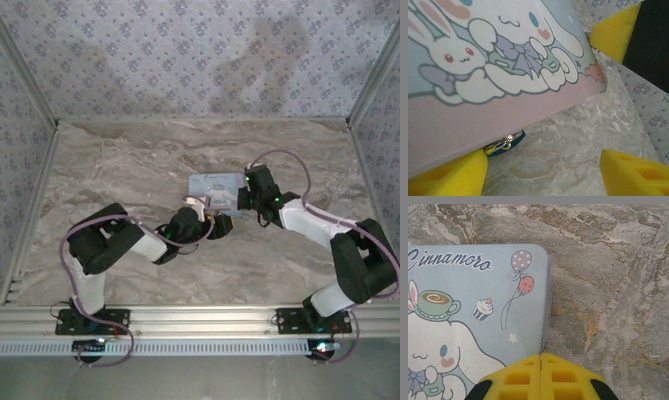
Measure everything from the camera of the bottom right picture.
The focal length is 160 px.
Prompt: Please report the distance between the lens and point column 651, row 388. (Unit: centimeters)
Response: 14.8 centimeters.

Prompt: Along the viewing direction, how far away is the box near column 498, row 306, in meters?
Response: I'd estimate 0.110 meters.

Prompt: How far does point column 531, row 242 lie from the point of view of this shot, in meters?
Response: Its depth is about 0.210 meters.

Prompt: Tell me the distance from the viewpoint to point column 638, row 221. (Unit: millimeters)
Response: It's 196 millimeters away.

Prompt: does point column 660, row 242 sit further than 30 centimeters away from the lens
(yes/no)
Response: no

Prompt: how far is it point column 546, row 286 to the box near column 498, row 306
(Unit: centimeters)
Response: I'd say 3.6 centimeters.

